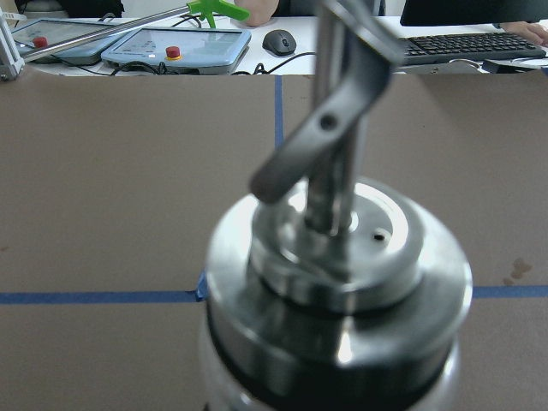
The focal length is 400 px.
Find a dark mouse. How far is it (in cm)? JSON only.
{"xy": [278, 42], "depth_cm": 94.1}
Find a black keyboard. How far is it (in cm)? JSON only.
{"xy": [467, 47], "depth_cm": 92.9}
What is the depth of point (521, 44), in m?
0.954
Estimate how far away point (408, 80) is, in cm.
58.4
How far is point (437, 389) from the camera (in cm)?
14.5
